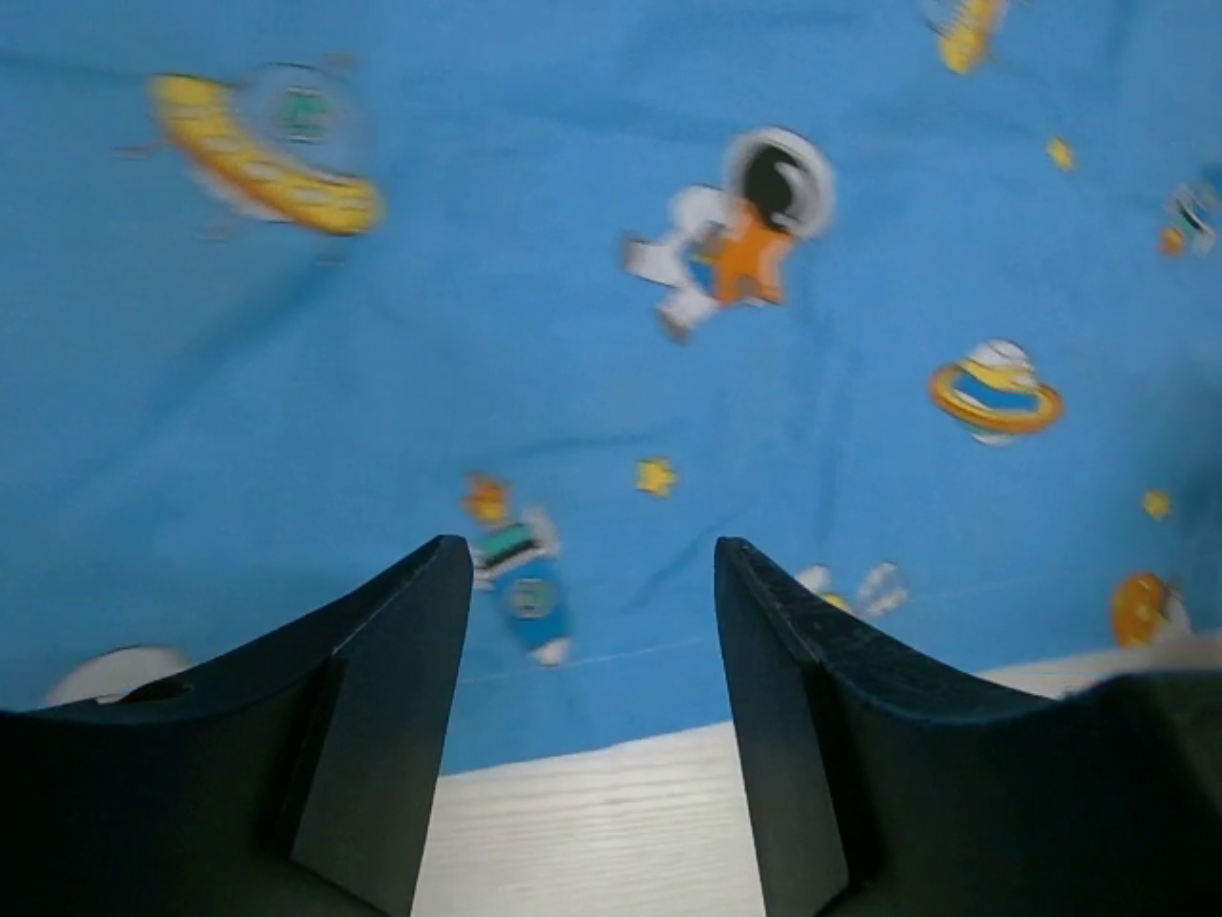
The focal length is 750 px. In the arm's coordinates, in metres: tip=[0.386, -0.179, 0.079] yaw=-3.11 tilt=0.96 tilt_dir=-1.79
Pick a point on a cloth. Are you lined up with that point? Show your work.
Cloth: pixel (829, 281)
Spot straight below the gripper: (521, 534)
Gap right in the picture ≈ 0.102 m
Gap up in the picture ≈ 0.080 m
Picture right, in the arm's axes = (cos(yaw), sin(yaw)) = (cos(-3.11), sin(-3.11)) = (-1.000, -0.032)
Picture up, in the arm's axes = (-sin(yaw), cos(yaw)) = (0.032, -1.000)
Move = gap right × picture right + gap up × picture up = 0.102 × (-1.000, -0.032) + 0.080 × (0.032, -1.000) = (-0.099, -0.083) m
New position = tip + move = (0.386, -0.179) + (-0.099, -0.083) = (0.287, -0.262) m
Distance to move = √((-0.099)² + (-0.083)²) = 0.129 m
Lined up (within 0.02 m)? 0.129 ≥ 0.02, so no
